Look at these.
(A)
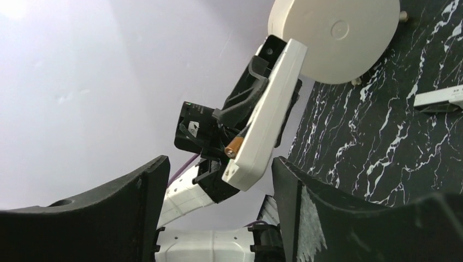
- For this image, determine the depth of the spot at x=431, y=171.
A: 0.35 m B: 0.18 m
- A
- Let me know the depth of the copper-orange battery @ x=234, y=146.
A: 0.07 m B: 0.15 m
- B
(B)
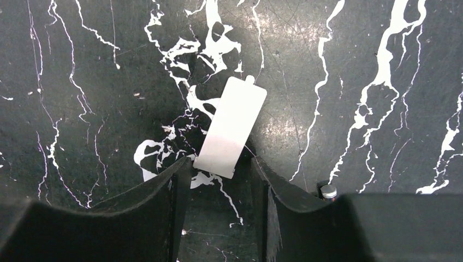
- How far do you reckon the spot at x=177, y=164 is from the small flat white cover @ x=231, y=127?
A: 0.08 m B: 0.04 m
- B
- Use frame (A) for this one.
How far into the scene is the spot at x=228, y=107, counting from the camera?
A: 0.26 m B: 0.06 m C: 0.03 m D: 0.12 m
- A
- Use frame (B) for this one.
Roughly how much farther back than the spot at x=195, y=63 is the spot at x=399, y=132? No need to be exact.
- 0.02 m
